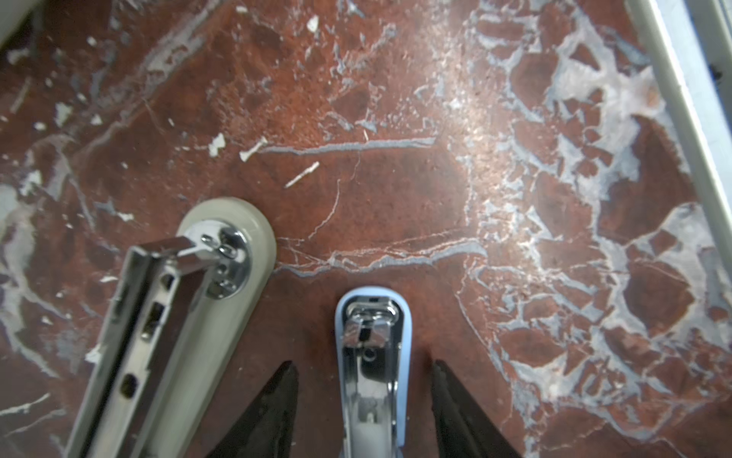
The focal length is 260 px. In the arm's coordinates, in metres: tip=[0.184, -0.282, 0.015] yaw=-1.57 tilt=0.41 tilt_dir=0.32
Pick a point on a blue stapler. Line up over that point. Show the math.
Blue stapler: pixel (370, 395)
Going straight down, the gripper lands at: (362, 376)
Offset right in the picture: about 0.004 m
Offset up in the picture: about -0.002 m
Picture right, in the arm's axes = (cos(yaw), sin(yaw)) = (cos(-1.57), sin(-1.57)) = (0.001, -1.000)
Picture up, in the arm's axes = (-sin(yaw), cos(yaw)) = (1.000, 0.001)
Move = offset right * picture right + offset up * picture up = 0.004 * (0.001, -1.000) + (-0.002) * (1.000, 0.001) = (-0.002, -0.004) m
New position = tip + move = (0.184, -0.282) + (-0.002, -0.004) = (0.182, -0.286) m
Distance to move = sqrt((-0.002)^2 + (-0.004)^2) = 0.004 m
Lined up to begin with (within 0.02 m)? 0.004 < 0.02, so yes
